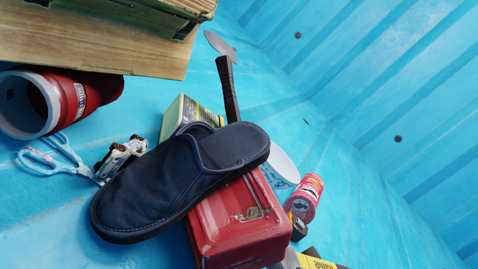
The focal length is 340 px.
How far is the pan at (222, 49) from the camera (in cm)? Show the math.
Edges: (203, 33), (236, 57)
Real size across the line of sight: about 19.2 cm
Size in pixels = sqrt((236 - 203)^2 + (57 - 33)^2) = 41 px
Distance from the camera = focal length * real size / size in pixels = 340 * 19.2 / 41 = 159.2 cm
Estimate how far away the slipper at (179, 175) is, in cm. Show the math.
Edges: (96, 232), (253, 123)
Real size across the line of sight: about 24.4 cm
Size in pixels = sqrt((253 - 96)^2 + (232 - 123)^2) = 191 px
Distance from the camera = focal length * real size / size in pixels = 340 * 24.4 / 191 = 43.4 cm
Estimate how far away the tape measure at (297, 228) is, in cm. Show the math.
Edges: (292, 211), (296, 242)
Real size across the line of sight: about 6.8 cm
Size in pixels = sqrt((296 - 292)^2 + (242 - 211)^2) = 31 px
Distance from the camera = focal length * real size / size in pixels = 340 * 6.8 / 31 = 74.6 cm
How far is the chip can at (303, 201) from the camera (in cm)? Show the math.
Edges: (318, 174), (296, 215)
Real size across the line of sight: about 11.7 cm
Size in pixels = sqrt((318 - 296)^2 + (215 - 174)^2) = 47 px
Distance from the camera = focal length * real size / size in pixels = 340 * 11.7 / 47 = 84.6 cm
